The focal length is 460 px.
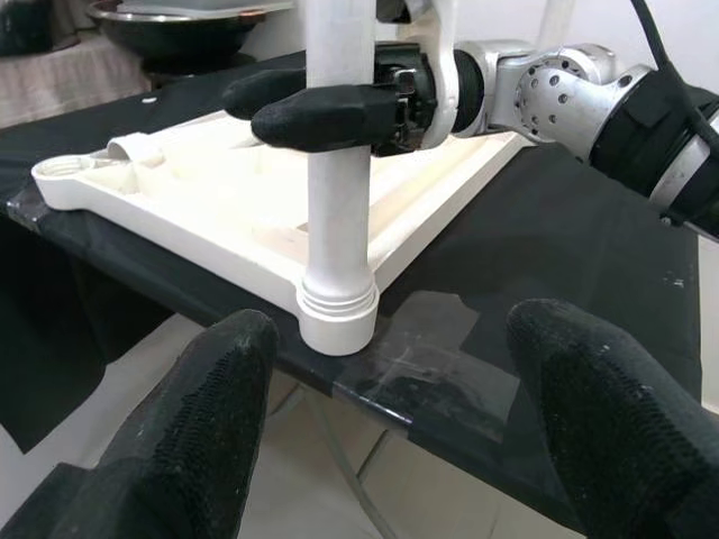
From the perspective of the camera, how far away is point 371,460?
35.86 inches

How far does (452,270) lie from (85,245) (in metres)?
0.322

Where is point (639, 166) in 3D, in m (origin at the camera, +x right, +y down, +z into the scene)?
(0.146, -0.053, 0.242)

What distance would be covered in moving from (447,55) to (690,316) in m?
0.287

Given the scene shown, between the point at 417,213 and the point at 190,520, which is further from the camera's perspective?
the point at 417,213

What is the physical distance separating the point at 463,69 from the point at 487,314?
0.578ft

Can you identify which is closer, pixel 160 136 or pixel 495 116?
pixel 495 116

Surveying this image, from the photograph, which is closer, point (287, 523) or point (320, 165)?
point (320, 165)

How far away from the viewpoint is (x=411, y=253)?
382 millimetres

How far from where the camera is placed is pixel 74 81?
0.989 metres

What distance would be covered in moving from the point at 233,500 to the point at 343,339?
0.742 feet

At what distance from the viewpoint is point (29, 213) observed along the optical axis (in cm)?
43.9

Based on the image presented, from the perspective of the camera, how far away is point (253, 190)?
0.452 meters

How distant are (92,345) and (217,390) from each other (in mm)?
883

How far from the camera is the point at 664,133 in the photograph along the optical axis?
0.752 ft

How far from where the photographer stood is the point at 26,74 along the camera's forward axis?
2.991 ft

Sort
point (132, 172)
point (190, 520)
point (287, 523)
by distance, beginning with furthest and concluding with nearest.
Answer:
1. point (287, 523)
2. point (132, 172)
3. point (190, 520)

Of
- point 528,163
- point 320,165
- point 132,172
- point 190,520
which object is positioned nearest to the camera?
point 190,520

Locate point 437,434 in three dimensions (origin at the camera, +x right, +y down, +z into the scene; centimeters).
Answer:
(4.3, 9.7, 26.5)

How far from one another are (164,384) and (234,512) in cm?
2.3

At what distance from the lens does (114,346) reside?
0.838 m

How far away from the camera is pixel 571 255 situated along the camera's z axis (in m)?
0.421

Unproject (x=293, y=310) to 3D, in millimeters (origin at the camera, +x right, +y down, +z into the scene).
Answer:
(-51, 32, 332)
